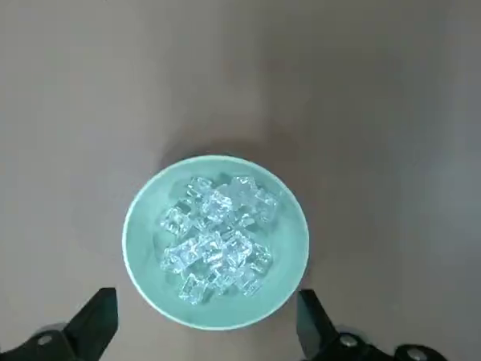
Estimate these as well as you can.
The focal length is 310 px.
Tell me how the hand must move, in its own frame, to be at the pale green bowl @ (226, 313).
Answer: 8 mm right, 60 mm down, 92 mm forward.
